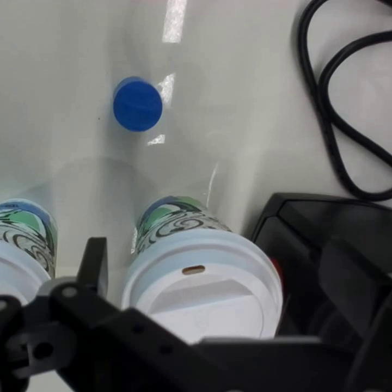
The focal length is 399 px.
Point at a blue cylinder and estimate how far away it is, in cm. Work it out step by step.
Pixel: (137, 106)
Endpoints: (134, 132), (141, 78)
Span in pixels = √((141 - 134)² + (132 - 78)²) = 54 px
Real span ≈ 3.1 cm
Depth = focal length · real span / span in pixels = 399 · 3.1 / 54 = 22.9 cm
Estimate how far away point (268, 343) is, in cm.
9.7
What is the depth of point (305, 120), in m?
0.31
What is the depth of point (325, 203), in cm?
30.1
